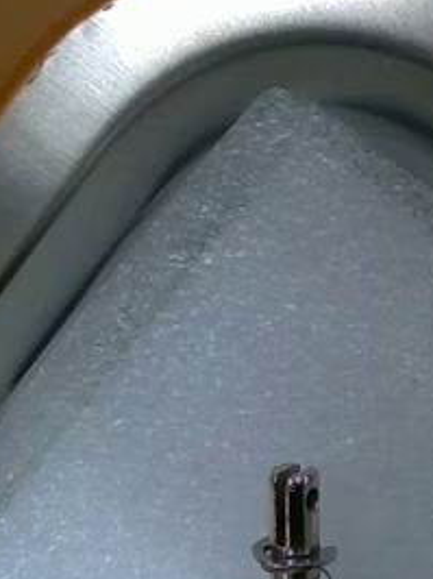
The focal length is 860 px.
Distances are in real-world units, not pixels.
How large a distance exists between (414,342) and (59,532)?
5.7cm

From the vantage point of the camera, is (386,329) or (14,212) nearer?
(14,212)

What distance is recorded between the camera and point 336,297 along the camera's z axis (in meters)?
0.112

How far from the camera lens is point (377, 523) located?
11.7 centimetres

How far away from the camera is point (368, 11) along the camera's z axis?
0.263 ft

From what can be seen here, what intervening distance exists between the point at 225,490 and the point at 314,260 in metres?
0.035

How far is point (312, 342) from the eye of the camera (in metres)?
0.113

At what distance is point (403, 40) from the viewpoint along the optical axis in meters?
0.081

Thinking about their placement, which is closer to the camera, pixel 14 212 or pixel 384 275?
pixel 14 212

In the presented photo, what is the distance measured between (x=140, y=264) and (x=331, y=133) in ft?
0.099

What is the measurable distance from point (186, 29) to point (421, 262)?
0.147 ft

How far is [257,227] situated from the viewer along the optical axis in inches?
4.38

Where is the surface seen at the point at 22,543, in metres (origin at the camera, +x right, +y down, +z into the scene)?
(-0.027, 0.036, 0.124)

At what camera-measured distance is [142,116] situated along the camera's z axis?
8.8 centimetres

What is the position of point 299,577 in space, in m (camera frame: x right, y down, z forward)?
(0.009, 0.032, 0.095)

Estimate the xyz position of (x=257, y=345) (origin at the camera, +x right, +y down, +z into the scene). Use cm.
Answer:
(0.6, 0.7, 11.4)

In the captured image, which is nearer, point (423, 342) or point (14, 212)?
point (14, 212)

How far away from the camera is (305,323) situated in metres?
0.113

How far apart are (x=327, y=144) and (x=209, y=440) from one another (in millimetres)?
43

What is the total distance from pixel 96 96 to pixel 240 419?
1.96 inches

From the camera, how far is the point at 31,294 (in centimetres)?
9.9
